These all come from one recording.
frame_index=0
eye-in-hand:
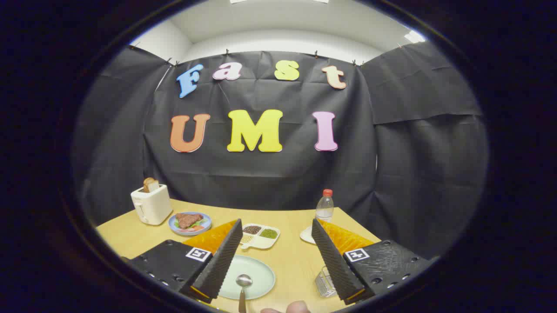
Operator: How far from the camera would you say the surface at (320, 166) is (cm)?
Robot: 93.0 cm
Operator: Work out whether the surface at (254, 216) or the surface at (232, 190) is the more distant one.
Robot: The surface at (232, 190)
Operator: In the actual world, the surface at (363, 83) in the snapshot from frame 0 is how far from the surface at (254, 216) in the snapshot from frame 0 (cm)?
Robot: 147.3 cm
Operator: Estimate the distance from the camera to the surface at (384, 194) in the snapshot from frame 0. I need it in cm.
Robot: 80.9 cm
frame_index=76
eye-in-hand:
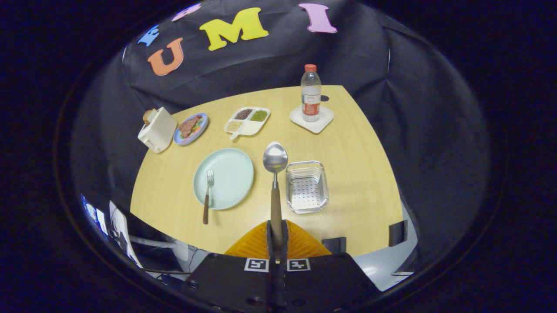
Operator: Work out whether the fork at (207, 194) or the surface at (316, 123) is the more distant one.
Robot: The surface at (316, 123)
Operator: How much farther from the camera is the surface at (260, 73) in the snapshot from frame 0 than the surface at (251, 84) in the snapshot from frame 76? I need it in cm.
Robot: 12.6 cm
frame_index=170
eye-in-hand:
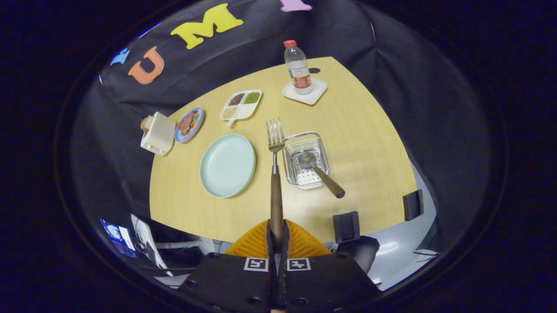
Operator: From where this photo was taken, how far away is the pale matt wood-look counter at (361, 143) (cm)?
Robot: 31.9 cm
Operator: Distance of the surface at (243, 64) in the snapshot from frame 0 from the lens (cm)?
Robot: 83.5 cm
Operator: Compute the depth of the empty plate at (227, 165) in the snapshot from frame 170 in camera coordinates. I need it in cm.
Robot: 40.3 cm
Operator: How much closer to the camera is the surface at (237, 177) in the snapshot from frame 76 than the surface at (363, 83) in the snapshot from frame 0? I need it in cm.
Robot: 55.6 cm
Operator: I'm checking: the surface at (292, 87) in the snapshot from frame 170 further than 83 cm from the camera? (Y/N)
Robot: N
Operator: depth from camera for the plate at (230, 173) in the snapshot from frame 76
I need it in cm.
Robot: 39.0 cm
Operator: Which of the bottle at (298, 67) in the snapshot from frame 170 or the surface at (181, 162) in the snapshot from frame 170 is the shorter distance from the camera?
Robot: The bottle at (298, 67) in the snapshot from frame 170
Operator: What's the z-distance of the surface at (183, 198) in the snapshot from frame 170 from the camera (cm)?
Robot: 42.0 cm
